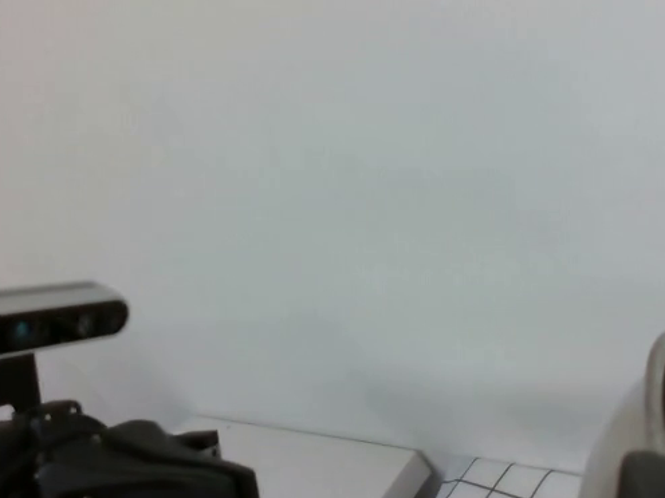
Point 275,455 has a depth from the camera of 104.4 centimetres.
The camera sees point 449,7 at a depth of 45.3 centimetres.
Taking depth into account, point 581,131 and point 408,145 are 13.1 centimetres apart.
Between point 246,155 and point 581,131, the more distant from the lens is point 246,155.
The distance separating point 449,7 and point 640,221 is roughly 16.3 centimetres.
